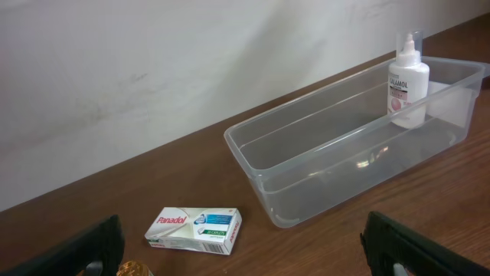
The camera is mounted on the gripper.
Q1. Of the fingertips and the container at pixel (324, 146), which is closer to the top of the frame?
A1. The container at pixel (324, 146) is closer to the top edge than the fingertips.

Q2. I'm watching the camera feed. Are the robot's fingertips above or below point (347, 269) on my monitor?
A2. The robot's fingertips appear above point (347, 269) in the frame.

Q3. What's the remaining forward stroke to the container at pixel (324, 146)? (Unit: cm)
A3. Around 15.4cm to go.

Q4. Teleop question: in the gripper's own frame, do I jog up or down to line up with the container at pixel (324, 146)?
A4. In the gripper's own frame, pointing straight at the container at pixel (324, 146) requires the gripper to move down.

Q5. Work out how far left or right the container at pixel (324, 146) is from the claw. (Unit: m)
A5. 0.080m right to line up with the container at pixel (324, 146).

